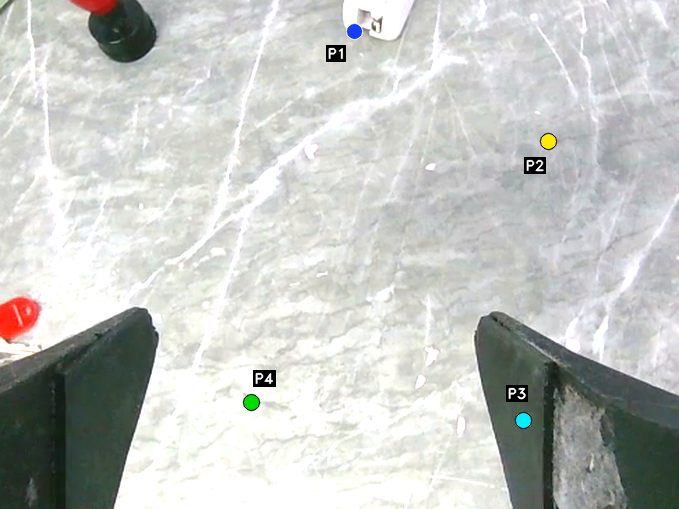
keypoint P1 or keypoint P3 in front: Keypoint P3
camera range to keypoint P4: 31 cm
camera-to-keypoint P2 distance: 34 cm
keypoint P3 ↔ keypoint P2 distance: 26 cm
